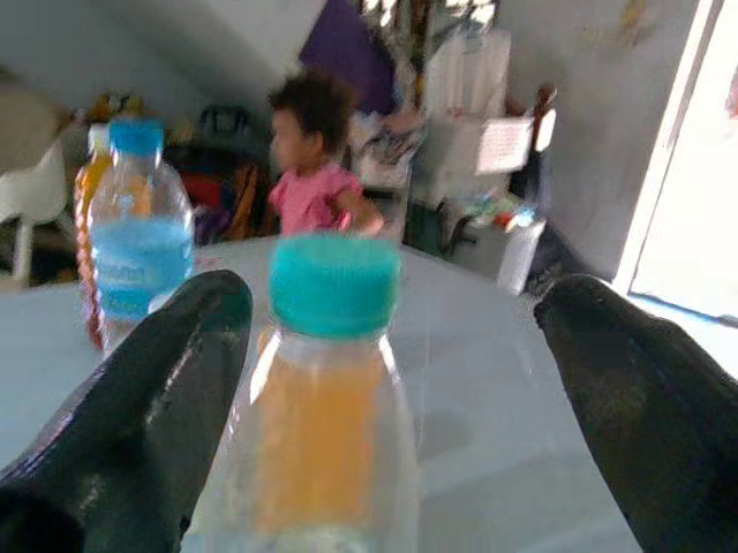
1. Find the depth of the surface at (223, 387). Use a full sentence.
From the viewpoint of this photo, the surface at (223, 387) is 8.4cm away.
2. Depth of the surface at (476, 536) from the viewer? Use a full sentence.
Relative to the camera, the surface at (476, 536) sits at a depth of 28.0cm.
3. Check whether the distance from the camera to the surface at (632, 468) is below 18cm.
yes
